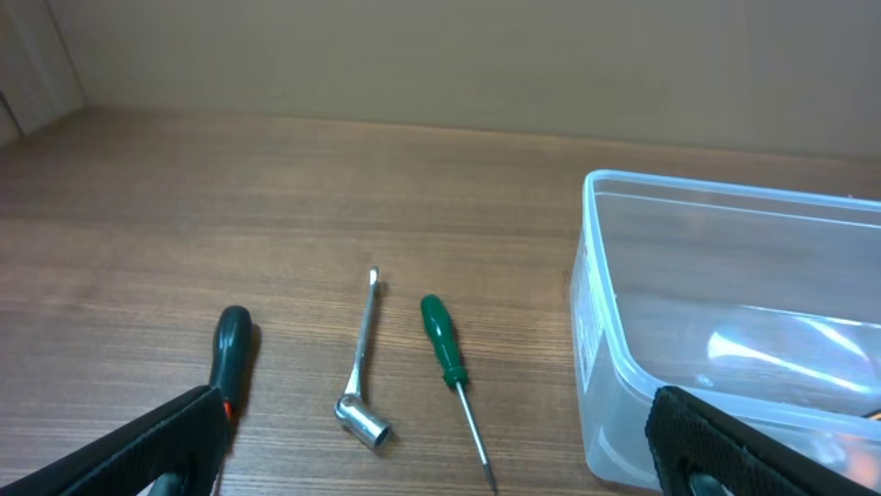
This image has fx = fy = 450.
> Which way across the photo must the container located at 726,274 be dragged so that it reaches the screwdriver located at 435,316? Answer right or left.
left
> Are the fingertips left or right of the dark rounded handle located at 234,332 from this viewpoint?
right
